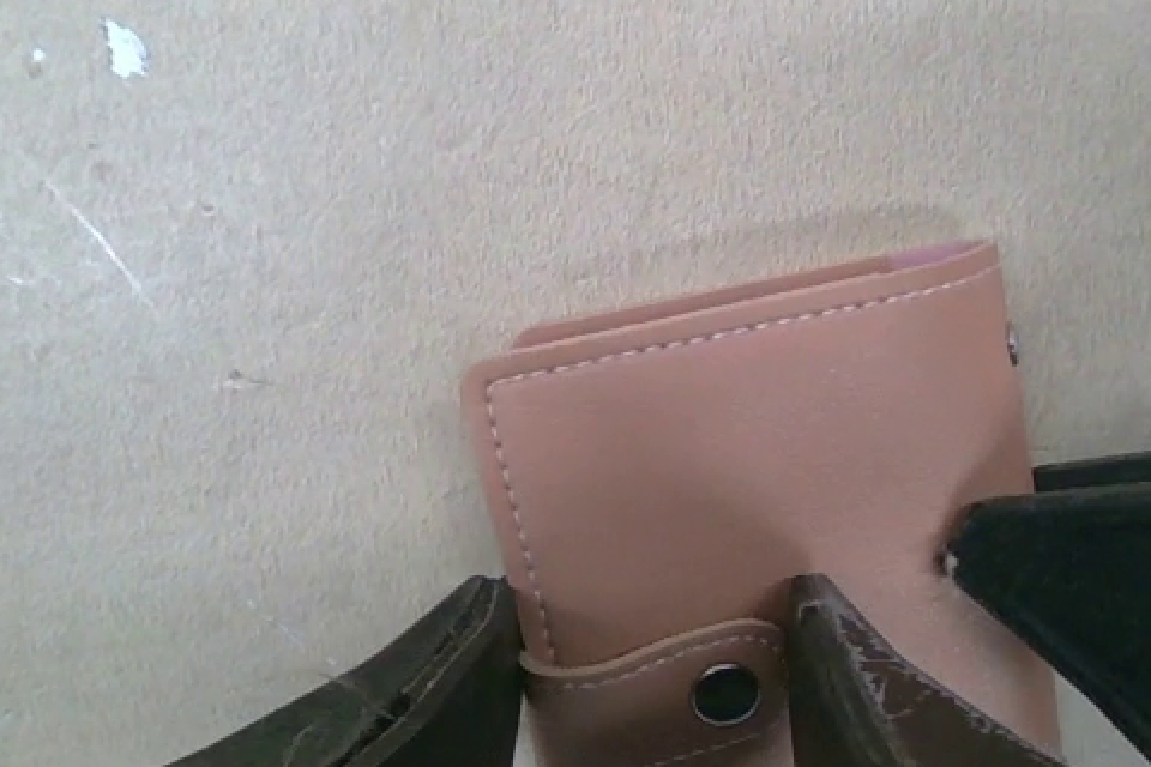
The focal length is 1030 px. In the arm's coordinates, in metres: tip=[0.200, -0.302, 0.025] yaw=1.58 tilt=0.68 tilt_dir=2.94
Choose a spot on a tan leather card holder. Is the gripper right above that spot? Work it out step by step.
Tan leather card holder: at (746, 435)
Spot straight below the gripper: (654, 601)
Offset right in the image ~ 0.013 m
Offset up in the image ~ 0.025 m
Image right, in the arm's axes = (cos(yaw), sin(yaw)) = (cos(1.58), sin(1.58)) = (-0.009, 1.000)
Image up, in the arm's axes = (-sin(yaw), cos(yaw)) = (-1.000, -0.009)
Move = offset right * image right + offset up * image up = 0.013 * (-0.009, 1.000) + 0.025 * (-1.000, -0.009) = (-0.025, 0.013) m
Target = tip + move = (0.200, -0.302) + (-0.025, 0.013) = (0.175, -0.289) m
Length of the move = sqrt((-0.025)**2 + 0.013**2) = 0.028 m
Lined up (within 0.02 m)? 0.028 >= 0.02, so no
